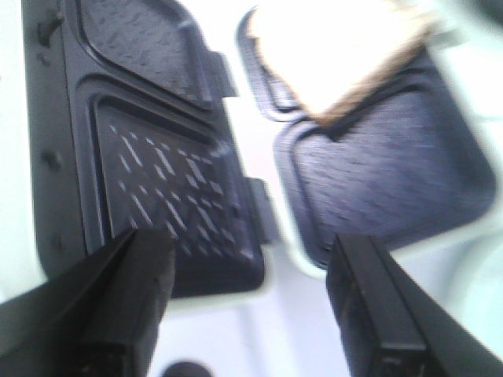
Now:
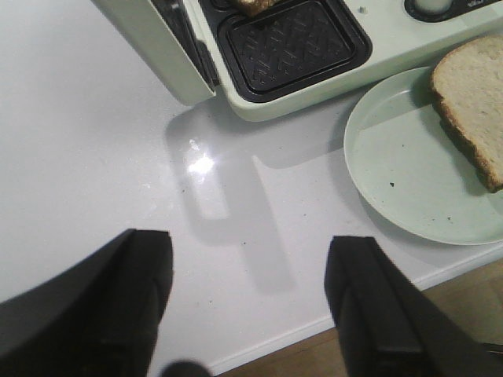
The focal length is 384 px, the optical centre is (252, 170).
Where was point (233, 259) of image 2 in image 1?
out of view
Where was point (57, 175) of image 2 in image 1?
hidden
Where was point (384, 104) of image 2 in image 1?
out of view
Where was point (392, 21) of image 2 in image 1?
out of view
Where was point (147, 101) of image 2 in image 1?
hidden
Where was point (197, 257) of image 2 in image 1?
out of view
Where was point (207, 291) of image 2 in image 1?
out of view
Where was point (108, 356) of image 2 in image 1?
on the gripper
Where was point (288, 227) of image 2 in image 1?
out of view
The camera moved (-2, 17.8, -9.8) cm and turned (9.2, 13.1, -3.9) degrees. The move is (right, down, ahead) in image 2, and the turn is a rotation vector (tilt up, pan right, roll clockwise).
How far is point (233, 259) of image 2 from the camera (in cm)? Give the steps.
In image 1: out of view, so can't triangulate
Depth by eye ~ 35.9 cm
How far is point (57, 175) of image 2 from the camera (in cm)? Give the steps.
In image 1: hidden, so can't triangulate
Depth by eye ~ 42.7 cm
